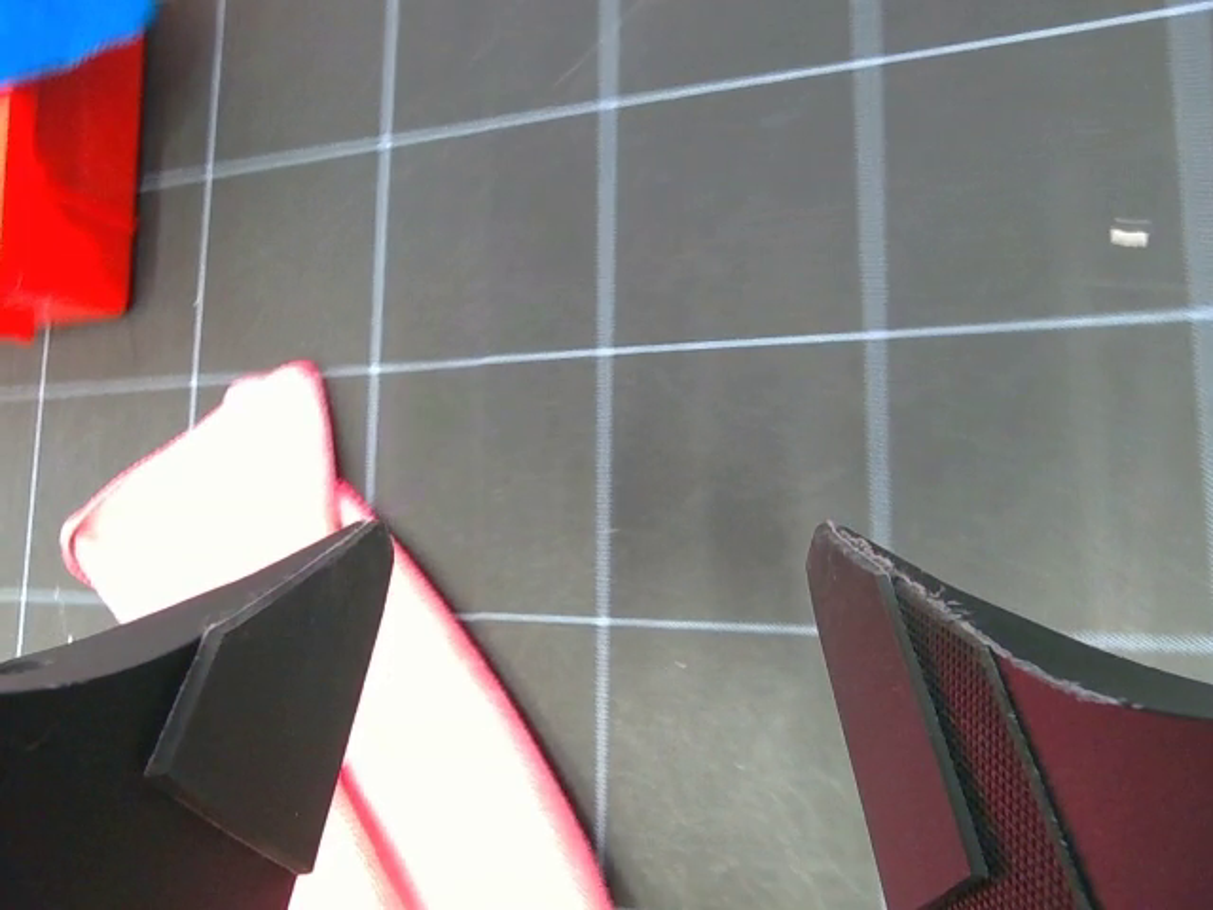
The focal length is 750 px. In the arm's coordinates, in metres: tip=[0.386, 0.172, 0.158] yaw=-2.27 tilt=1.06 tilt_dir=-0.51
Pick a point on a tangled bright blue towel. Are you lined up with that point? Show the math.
Tangled bright blue towel: pixel (48, 36)
Where the gripper would land if it went straight down: (717, 556)
Offset right in the picture ≈ -0.270 m
Offset up in the picture ≈ 0.217 m
Picture right, in the arm's axes = (cos(yaw), sin(yaw)) = (cos(-2.27), sin(-2.27)) = (-0.644, -0.765)
Picture up, in the arm's axes = (-sin(yaw), cos(yaw)) = (0.765, -0.644)
Move = offset right × picture right + offset up × picture up = -0.270 × (-0.644, -0.765) + 0.217 × (0.765, -0.644) = (0.340, 0.067) m
New position = tip + move = (0.386, 0.172) + (0.340, 0.067) = (0.726, 0.239) m
Length of the move = √(0.340² + 0.067²) = 0.347 m
Lined up (within 0.02 m)? 0.347 ≥ 0.02, so no
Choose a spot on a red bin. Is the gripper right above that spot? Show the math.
Red bin: pixel (69, 124)
Where the gripper would land if it went straight down: (717, 556)
Offset right in the picture ≈ -0.288 m
Offset up in the picture ≈ 0.194 m
Picture right, in the arm's axes = (cos(yaw), sin(yaw)) = (cos(-2.27), sin(-2.27)) = (-0.644, -0.765)
Picture up, in the arm's axes = (-sin(yaw), cos(yaw)) = (0.765, -0.644)
Move = offset right × picture right + offset up × picture up = -0.288 × (-0.644, -0.765) + 0.194 × (0.765, -0.644) = (0.334, 0.095) m
New position = tip + move = (0.386, 0.172) + (0.334, 0.095) = (0.720, 0.267) m
Length of the move = √(0.334² + 0.095²) = 0.347 m
Lined up (within 0.02 m)? 0.347 ≥ 0.02, so no
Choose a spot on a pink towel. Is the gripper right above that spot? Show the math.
Pink towel: pixel (452, 816)
Where the gripper would land if it went straight down: (717, 556)
Offset right in the picture ≈ -0.110 m
Offset up in the picture ≈ -0.107 m
Picture right, in the arm's axes = (cos(yaw), sin(yaw)) = (cos(-2.27), sin(-2.27)) = (-0.644, -0.765)
Picture up, in the arm's axes = (-sin(yaw), cos(yaw)) = (0.765, -0.644)
Move = offset right × picture right + offset up × picture up = -0.110 × (-0.644, -0.765) + (-0.107) × (0.765, -0.644) = (-0.011, 0.153) m
New position = tip + move = (0.386, 0.172) + (-0.011, 0.153) = (0.375, 0.325) m
Length of the move = √((-0.011)² + 0.153²) = 0.153 m
Lined up (within 0.02 m)? 0.153 ≥ 0.02, so no
